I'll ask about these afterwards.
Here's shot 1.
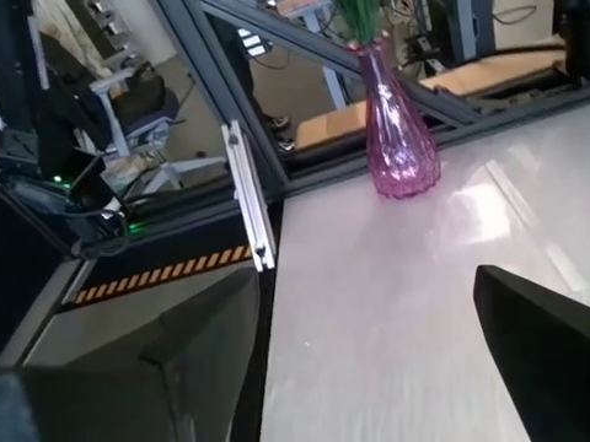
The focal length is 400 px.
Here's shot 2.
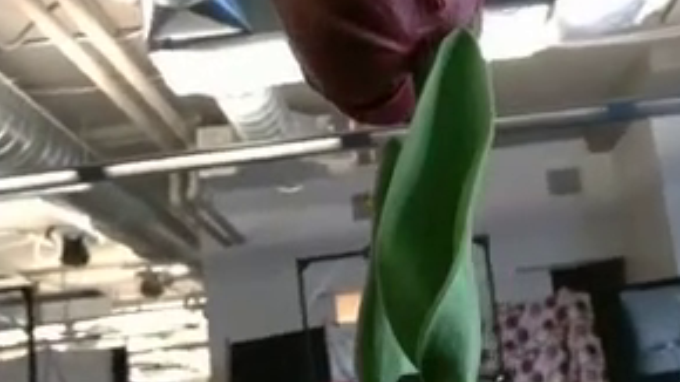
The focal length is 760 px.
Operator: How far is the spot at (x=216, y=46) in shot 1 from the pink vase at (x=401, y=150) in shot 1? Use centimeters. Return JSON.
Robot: {"estimate_cm": 19.2}
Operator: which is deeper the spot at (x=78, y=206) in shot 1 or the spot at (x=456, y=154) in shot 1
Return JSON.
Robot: {"estimate": "spot at (x=78, y=206) in shot 1"}
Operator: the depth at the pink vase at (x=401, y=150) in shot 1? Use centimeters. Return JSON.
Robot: {"estimate_cm": 35.8}
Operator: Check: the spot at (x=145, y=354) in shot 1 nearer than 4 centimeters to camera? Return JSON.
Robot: {"estimate": false}
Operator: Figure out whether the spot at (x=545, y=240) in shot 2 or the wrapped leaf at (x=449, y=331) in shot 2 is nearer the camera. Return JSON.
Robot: {"estimate": "wrapped leaf at (x=449, y=331) in shot 2"}
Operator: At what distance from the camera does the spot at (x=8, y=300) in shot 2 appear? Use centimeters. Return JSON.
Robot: {"estimate_cm": 471.9}
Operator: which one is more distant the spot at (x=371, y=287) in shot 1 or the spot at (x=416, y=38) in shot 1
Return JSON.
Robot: {"estimate": "spot at (x=416, y=38) in shot 1"}
